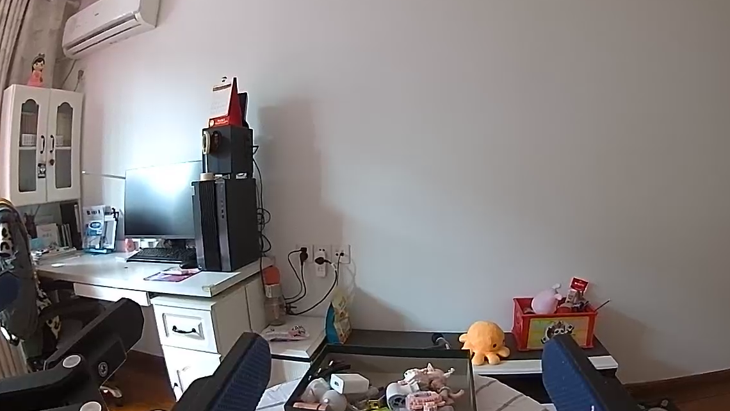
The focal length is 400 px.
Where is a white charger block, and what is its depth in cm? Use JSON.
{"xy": [348, 384], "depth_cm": 58.2}
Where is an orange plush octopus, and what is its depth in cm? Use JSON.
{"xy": [483, 338], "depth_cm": 142.3}
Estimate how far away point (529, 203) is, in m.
1.636
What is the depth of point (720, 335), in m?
1.591
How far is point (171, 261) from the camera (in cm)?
160.2
